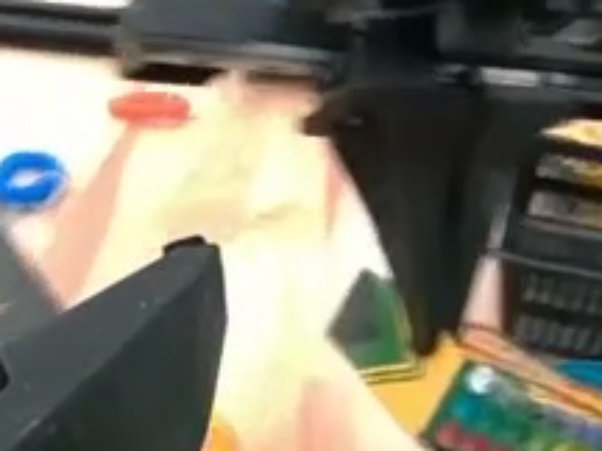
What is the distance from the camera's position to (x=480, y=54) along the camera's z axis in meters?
0.24

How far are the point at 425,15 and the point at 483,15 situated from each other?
0.02m

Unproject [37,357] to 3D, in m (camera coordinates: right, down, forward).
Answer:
(-0.022, 0.011, 0.080)

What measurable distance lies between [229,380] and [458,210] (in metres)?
0.17

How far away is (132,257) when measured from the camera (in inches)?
18.62

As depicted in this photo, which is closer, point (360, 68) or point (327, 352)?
point (360, 68)

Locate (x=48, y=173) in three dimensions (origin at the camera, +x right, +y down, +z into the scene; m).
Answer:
(-0.142, -0.031, 0.533)

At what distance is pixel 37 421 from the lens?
0.225ft

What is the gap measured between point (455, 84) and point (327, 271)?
0.781 ft

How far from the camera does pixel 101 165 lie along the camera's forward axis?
0.56m

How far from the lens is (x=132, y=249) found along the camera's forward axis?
1.578ft

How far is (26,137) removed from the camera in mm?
586

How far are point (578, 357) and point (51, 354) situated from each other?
0.37 metres

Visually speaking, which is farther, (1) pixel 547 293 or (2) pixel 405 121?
(1) pixel 547 293

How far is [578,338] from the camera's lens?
1.333ft

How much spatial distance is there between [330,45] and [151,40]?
5.3 centimetres

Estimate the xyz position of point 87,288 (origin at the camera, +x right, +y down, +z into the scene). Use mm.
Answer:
(-100, 28, 448)

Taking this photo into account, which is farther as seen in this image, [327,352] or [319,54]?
[327,352]

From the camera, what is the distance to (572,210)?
524 millimetres

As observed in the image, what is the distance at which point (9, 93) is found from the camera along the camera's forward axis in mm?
646

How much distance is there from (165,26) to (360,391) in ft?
0.71
